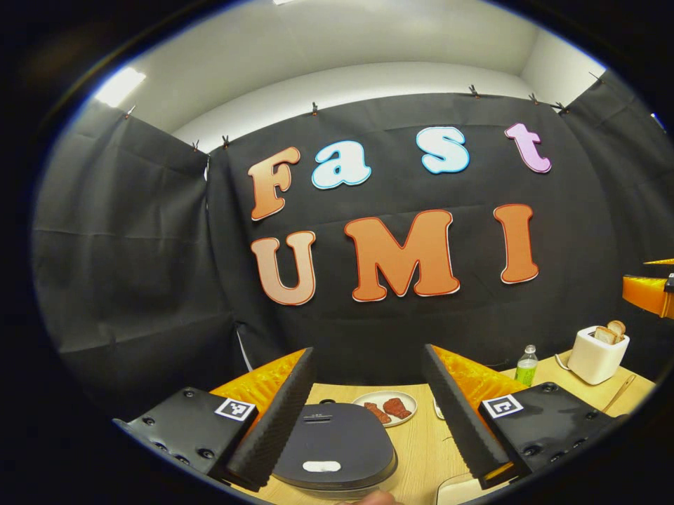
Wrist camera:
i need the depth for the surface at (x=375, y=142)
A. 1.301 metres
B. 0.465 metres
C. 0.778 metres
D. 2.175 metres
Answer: C. 0.778 metres
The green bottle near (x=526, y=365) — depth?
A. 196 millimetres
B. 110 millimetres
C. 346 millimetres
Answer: C. 346 millimetres
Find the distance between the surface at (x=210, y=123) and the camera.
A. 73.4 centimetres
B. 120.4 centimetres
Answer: B. 120.4 centimetres
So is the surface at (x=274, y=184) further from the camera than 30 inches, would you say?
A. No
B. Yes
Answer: B. Yes
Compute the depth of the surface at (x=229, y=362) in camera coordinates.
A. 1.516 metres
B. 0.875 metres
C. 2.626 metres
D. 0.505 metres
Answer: B. 0.875 metres
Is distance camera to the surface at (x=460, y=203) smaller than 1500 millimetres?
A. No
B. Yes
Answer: B. Yes
